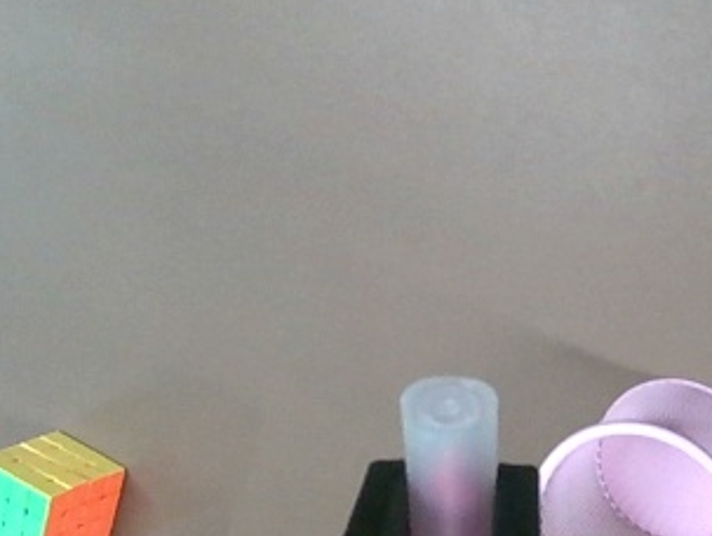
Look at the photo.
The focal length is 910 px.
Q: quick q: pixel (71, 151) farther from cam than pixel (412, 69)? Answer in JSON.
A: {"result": true}
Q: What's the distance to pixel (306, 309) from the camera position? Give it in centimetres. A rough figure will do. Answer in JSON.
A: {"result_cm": 53}
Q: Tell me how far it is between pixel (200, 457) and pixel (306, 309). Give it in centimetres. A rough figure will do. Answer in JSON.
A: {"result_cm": 12}
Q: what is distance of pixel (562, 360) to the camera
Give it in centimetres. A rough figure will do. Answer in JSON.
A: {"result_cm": 46}
